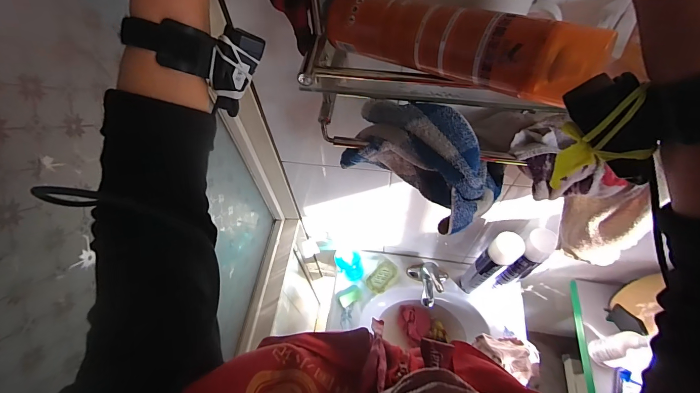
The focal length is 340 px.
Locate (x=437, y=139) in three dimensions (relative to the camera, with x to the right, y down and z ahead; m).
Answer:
(0.112, -0.073, 0.435)

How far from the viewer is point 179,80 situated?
277 mm

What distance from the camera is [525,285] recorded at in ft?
3.72

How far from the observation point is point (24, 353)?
31.3cm

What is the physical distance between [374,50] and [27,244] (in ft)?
1.24

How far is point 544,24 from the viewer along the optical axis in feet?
0.89

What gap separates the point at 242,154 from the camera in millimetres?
693

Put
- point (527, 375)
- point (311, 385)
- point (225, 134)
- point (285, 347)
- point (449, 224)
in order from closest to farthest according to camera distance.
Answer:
point (311, 385) → point (285, 347) → point (449, 224) → point (225, 134) → point (527, 375)

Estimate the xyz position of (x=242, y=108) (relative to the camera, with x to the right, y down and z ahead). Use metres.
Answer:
(-0.192, -0.157, 0.605)

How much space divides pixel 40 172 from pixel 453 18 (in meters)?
0.40

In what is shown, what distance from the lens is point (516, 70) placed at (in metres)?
0.28

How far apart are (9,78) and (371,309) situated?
92.5 centimetres

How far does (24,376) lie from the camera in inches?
12.47

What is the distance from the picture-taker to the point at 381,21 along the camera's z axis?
34.9 centimetres

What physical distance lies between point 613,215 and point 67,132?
27.10 inches

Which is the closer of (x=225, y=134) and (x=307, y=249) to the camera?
(x=225, y=134)

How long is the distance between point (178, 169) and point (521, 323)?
1.02 metres

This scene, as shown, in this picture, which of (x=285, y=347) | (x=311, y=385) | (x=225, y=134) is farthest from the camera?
(x=225, y=134)

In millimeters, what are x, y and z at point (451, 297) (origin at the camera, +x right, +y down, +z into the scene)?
(309, 307, 1031)

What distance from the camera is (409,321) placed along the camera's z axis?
1.07 m

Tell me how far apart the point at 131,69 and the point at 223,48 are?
0.07 m

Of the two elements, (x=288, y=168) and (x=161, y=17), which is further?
(x=288, y=168)

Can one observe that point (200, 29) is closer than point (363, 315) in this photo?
Yes
